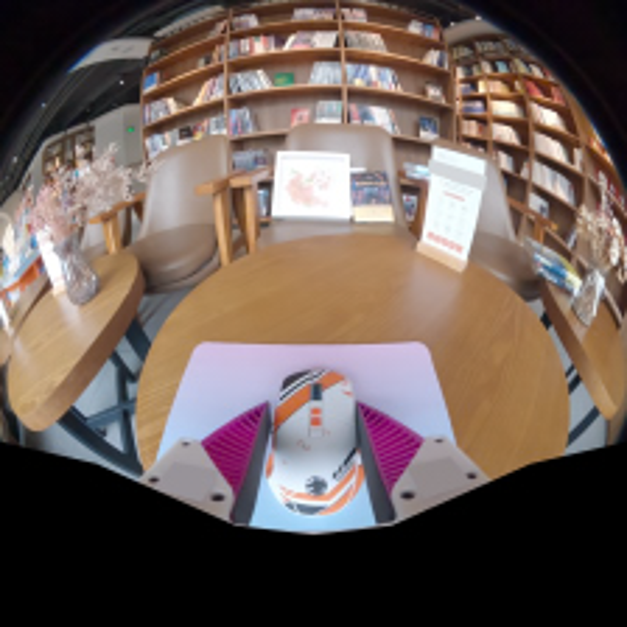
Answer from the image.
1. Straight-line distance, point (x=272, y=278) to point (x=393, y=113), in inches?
69 inches.
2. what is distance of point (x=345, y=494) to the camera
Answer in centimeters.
13 centimeters.
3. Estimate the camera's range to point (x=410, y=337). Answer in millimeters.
272 millimeters.
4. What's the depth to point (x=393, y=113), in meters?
1.23 meters.
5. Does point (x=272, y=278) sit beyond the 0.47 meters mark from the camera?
Nope.
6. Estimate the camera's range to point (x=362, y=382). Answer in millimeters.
227 millimeters.
